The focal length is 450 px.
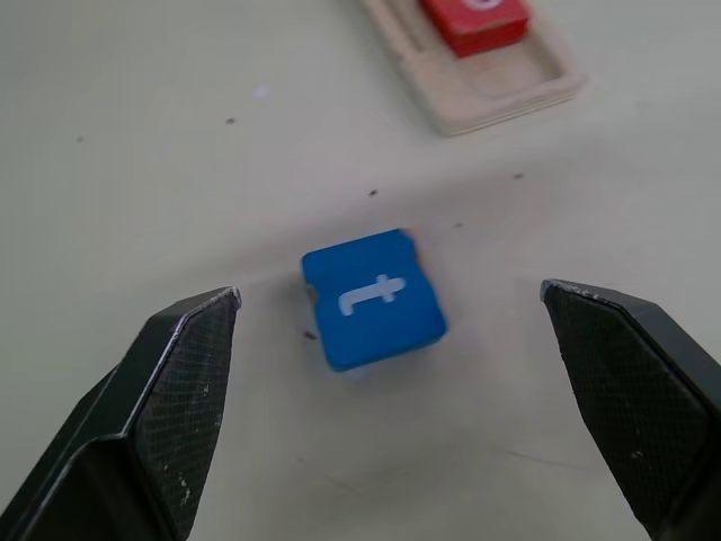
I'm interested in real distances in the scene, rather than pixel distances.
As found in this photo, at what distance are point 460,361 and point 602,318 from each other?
3.9 centimetres

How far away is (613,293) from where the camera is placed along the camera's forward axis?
8.3 centimetres

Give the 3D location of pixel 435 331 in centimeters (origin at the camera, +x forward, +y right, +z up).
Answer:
(10.5, 1.9, -1.5)

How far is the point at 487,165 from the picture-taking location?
135 millimetres

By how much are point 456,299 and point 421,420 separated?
0.03 m

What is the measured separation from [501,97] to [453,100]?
1.6cm

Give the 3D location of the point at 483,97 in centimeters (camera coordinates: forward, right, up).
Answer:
(14.4, 4.2, 5.6)

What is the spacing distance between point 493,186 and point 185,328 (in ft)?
0.32

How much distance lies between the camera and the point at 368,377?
110mm

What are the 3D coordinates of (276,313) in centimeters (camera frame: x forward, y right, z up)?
(11.6, -2.1, -1.2)

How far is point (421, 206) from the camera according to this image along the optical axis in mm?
130

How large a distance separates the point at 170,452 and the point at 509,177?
11.5cm

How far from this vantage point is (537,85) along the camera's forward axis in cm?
14.7

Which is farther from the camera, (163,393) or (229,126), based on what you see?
(229,126)

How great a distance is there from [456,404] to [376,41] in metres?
0.12

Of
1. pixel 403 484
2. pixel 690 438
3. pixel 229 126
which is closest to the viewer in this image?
pixel 690 438

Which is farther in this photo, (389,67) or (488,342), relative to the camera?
(389,67)

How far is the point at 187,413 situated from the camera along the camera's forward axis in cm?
7.0

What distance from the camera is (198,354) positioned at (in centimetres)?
7.7

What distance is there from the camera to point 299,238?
0.413ft

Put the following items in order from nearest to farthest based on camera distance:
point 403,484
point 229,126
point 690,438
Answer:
point 690,438 → point 403,484 → point 229,126

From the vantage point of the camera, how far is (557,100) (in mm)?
145

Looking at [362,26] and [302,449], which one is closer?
[302,449]
